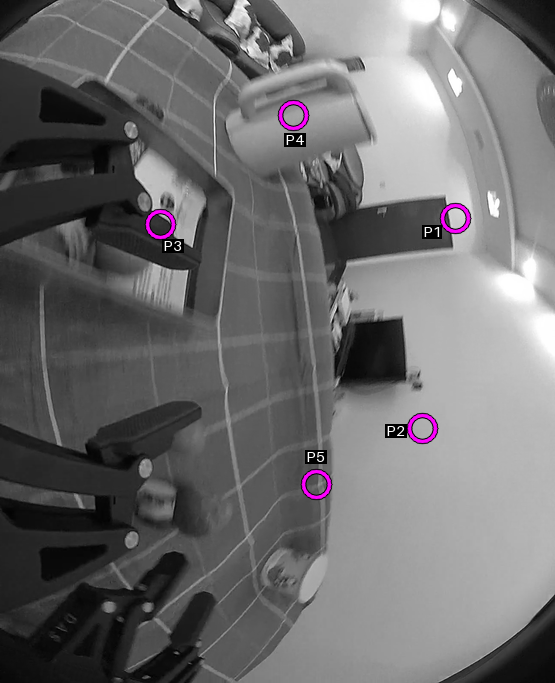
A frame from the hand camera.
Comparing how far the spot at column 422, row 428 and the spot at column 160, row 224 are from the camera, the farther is the spot at column 422, row 428.
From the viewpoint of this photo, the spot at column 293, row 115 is 27.2 cm away.
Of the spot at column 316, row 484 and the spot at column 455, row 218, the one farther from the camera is the spot at column 455, row 218.
